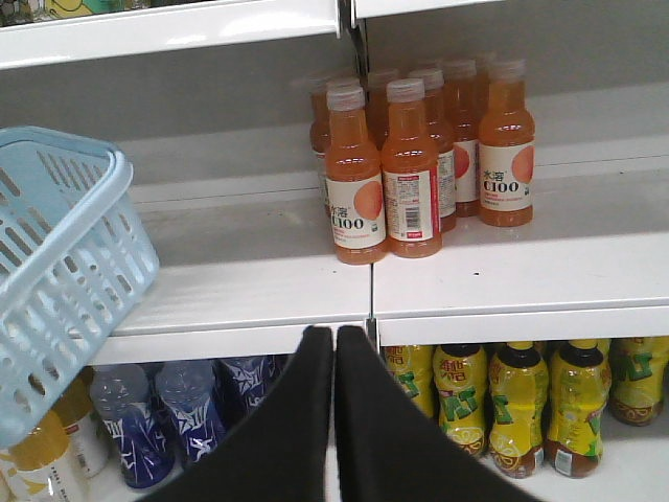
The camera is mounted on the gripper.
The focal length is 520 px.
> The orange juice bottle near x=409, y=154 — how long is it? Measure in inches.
7.7 inches.
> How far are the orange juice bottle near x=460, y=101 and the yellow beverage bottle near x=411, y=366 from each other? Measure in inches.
13.3 inches.
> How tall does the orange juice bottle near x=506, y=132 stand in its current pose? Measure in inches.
7.3 inches.
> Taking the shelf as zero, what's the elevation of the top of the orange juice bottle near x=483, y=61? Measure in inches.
7.5 inches.
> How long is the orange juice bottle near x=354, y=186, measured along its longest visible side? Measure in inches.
7.8 inches.
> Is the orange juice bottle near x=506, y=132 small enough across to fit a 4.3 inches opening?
Yes.
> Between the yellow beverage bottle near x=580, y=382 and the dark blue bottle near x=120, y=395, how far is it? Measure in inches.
21.6 inches.
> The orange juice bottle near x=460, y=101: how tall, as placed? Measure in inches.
7.4 inches.
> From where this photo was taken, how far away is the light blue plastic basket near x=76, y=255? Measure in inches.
18.5 inches.
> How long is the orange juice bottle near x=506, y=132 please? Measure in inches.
7.6 inches.
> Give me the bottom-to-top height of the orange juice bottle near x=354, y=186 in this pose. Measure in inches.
7.5 inches.
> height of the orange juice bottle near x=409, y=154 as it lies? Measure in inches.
7.5 inches.
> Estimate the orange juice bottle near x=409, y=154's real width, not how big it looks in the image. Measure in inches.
2.3 inches.
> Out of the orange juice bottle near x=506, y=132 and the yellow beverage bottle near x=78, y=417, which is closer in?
The orange juice bottle.
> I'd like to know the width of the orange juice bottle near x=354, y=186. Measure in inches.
2.3 inches.
